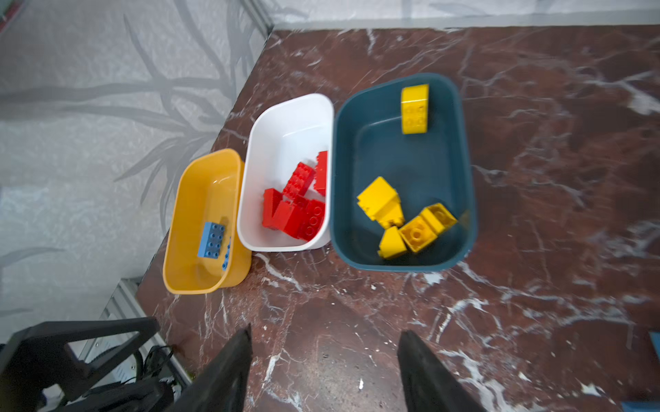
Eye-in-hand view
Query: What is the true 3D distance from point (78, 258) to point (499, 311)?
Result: 76 cm
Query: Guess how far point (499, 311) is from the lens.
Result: 26 cm
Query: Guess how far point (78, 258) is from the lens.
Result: 50 cm
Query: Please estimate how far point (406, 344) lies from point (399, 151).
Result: 32 cm
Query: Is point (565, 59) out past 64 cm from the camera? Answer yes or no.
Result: no
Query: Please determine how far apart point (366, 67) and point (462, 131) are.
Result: 25 cm
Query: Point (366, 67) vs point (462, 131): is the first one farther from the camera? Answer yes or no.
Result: yes
